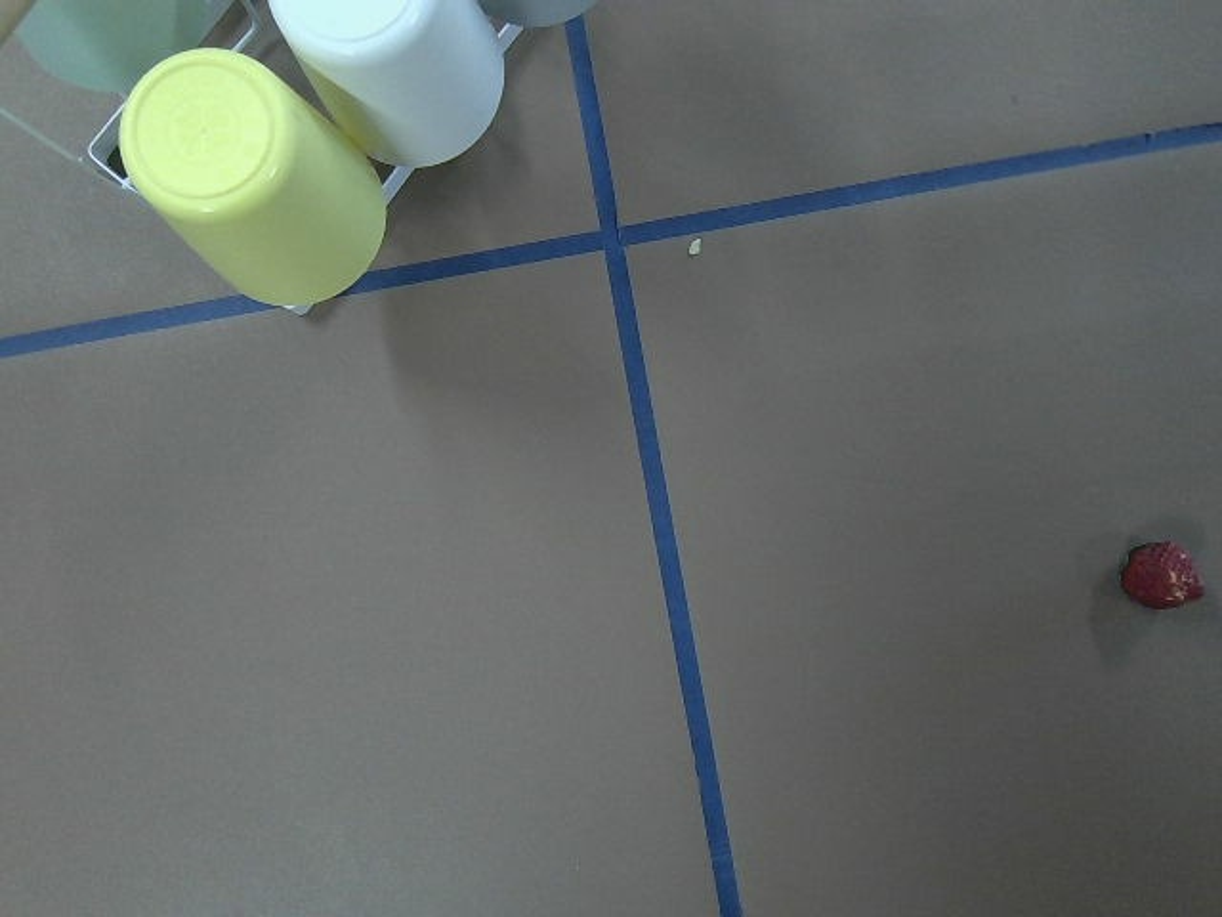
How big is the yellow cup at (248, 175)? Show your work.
Actual span: about 9.8 cm
Endpoints: (142, 78), (360, 276)
Span in the image = sqrt((360 - 142)^2 + (276 - 78)^2) = 294 px
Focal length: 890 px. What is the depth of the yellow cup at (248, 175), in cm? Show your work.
Depth = focal length * actual span / span in the image = 890 * 9.8 / 294 = 29.7 cm
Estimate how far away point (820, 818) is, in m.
0.41
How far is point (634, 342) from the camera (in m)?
0.43
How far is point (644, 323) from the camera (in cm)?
42.9
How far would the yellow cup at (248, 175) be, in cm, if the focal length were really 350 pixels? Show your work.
Depth = focal length * actual span / span in the image = 350 * 9.8 / 294 = 11.7 cm
